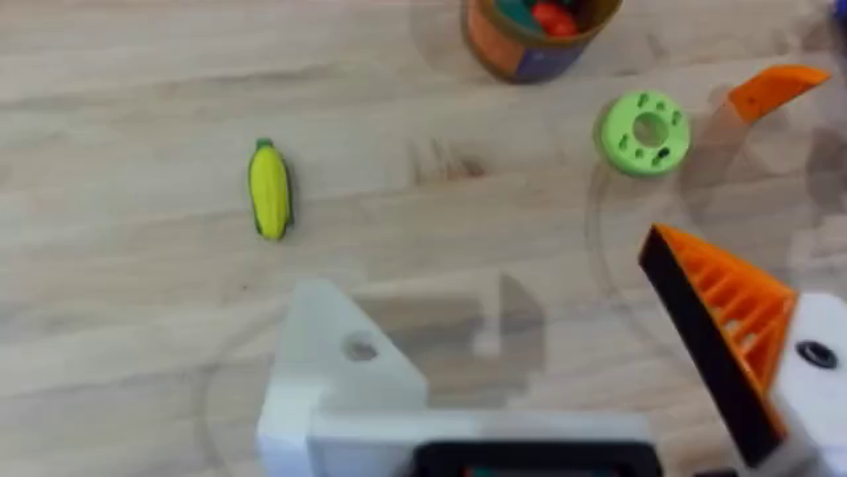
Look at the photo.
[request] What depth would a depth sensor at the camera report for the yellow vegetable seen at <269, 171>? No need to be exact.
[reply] 0.45m.
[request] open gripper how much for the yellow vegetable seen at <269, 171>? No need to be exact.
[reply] 0.04m.
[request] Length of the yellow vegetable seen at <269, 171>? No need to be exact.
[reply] 0.10m.
